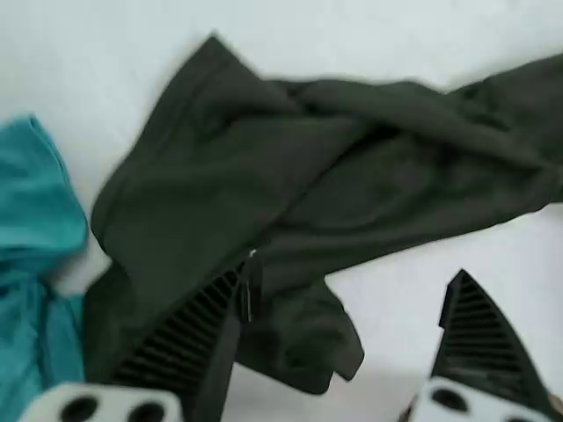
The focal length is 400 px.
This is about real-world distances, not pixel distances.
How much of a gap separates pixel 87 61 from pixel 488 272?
0.28m

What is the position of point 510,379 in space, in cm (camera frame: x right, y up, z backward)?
(4.7, -3.4, -8.1)

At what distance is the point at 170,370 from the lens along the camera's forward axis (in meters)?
0.08

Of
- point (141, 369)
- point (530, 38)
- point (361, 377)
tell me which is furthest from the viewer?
point (361, 377)

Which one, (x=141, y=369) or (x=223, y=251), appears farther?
(x=223, y=251)

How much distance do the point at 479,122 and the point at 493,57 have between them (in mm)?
35

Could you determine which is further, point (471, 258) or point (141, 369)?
point (471, 258)

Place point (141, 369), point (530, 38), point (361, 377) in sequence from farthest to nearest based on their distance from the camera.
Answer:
point (361, 377) > point (530, 38) > point (141, 369)

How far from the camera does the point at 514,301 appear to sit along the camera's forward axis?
0.25 metres

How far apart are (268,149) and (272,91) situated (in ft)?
0.11

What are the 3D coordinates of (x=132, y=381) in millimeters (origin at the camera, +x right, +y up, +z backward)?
(-30, -34, -81)

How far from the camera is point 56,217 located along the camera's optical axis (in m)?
0.26

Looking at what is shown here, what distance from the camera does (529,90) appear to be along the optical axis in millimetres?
219

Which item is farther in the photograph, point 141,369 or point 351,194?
point 351,194

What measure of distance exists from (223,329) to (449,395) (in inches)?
2.07

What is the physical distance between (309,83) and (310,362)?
0.564ft

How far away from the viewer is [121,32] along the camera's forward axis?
0.790 ft

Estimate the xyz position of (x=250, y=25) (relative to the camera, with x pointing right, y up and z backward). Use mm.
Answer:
(-18, 108, -231)

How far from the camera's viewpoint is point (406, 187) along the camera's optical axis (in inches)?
9.34

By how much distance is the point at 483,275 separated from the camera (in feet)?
0.80

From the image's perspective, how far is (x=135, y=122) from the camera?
25.0 cm

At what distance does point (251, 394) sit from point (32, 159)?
0.21 metres

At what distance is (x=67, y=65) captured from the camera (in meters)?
0.25
